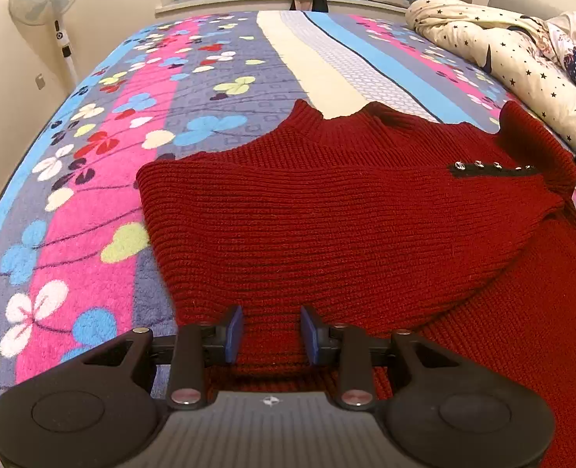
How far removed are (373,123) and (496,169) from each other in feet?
0.522

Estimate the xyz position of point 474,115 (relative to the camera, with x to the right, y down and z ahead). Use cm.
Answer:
(34.8, -22.1, 42.4)

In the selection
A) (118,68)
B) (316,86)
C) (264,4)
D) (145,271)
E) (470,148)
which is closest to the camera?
(145,271)

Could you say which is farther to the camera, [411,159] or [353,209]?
[411,159]

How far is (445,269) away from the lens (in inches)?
7.02

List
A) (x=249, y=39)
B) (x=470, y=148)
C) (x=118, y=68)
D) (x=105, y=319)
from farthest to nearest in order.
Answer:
(x=249, y=39), (x=118, y=68), (x=470, y=148), (x=105, y=319)

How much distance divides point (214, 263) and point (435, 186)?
20.1cm

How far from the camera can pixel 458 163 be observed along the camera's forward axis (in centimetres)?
26.3

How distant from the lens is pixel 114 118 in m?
0.351

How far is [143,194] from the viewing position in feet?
0.647

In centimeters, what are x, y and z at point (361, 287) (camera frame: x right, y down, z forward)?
(4.4, 3.1, 16.6)

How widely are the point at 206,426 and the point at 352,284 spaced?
0.130m

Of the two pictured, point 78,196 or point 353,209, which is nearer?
point 353,209

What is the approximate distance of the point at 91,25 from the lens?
1.069 m

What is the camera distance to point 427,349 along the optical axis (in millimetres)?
81

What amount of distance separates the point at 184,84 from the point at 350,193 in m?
0.373

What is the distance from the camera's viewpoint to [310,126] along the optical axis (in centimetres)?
28.8

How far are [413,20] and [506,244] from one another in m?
1.296

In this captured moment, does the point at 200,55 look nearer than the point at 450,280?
No

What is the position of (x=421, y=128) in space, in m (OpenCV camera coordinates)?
(0.161, -0.127, 0.305)

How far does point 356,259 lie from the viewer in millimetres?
176

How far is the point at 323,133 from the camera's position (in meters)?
0.290

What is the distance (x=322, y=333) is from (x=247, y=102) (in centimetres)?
35.1
